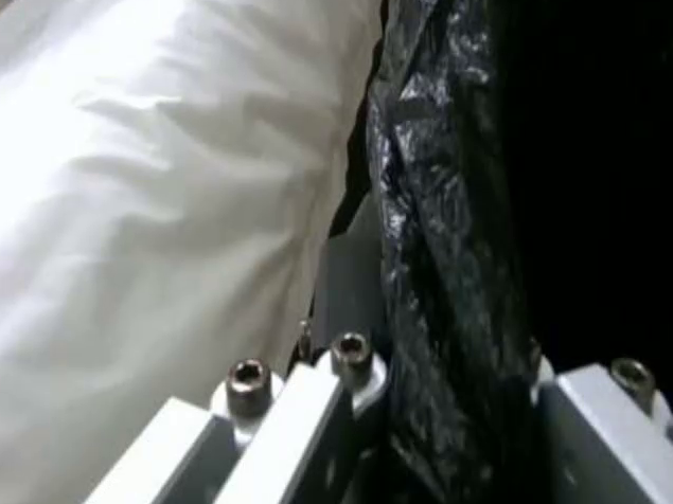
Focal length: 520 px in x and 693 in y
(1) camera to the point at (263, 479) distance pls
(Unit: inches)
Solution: 2.9 in
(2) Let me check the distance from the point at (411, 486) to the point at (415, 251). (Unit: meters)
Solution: 0.033 m
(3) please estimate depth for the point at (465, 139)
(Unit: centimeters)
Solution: 9.8 cm
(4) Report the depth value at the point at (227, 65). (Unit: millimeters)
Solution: 467 mm
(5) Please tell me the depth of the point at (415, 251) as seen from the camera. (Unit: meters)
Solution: 0.100 m
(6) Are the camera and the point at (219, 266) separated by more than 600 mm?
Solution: No
